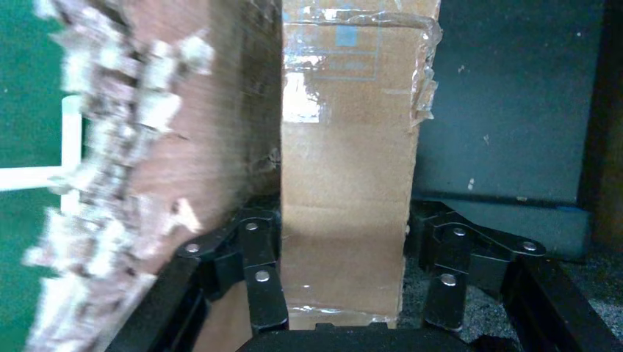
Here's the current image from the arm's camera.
The distance from the camera to the spot at pixel (556,213) comes out to 28.0 centimeters.
The camera depth at the spot at pixel (468,37) is 27.1 centimeters.
Straight-line distance, the spot at pixel (556,213) to the spot at pixel (535,191): 2.5 centimeters.
The distance from the camera to the spot at pixel (535,191) comes out to 28.4 centimeters.
The spot at pixel (497,178) and the spot at pixel (468,37) sit about 12.7 centimeters from each other.
The spot at pixel (555,191) is at a depth of 28.1 centimeters.
The z-distance from the camera to the spot at pixel (497,178) is 28.9 centimeters.
The estimated distance from the spot at pixel (503,213) to the spot at pixel (555,191) is 4.7 centimeters.
